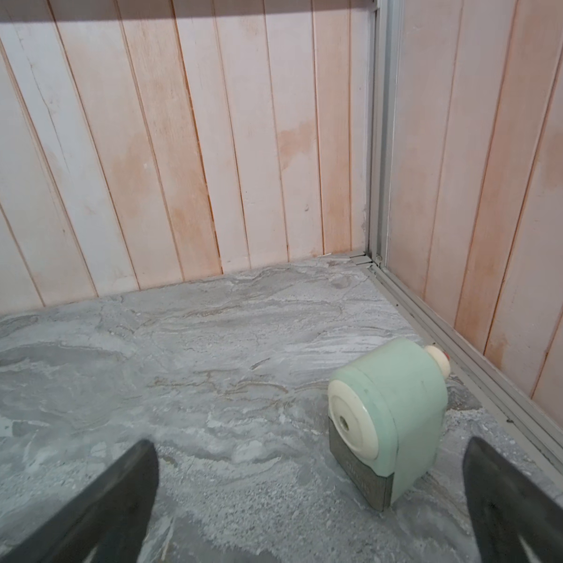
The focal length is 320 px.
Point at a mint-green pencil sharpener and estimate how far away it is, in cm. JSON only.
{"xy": [386, 419], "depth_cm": 17.8}
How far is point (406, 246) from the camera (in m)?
0.50
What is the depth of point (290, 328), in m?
0.39
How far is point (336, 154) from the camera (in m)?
0.51
